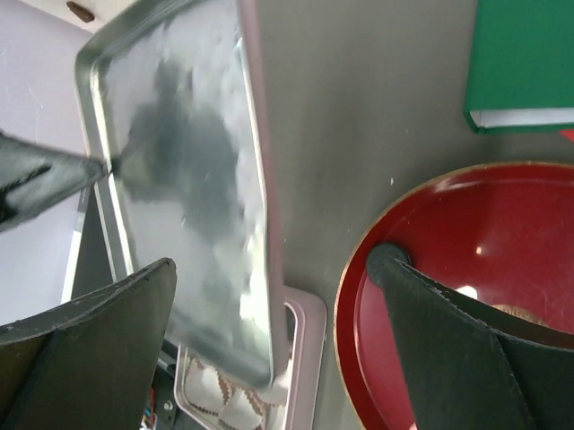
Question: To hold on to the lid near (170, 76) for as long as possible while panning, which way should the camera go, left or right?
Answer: left

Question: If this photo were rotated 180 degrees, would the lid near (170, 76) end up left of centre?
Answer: no

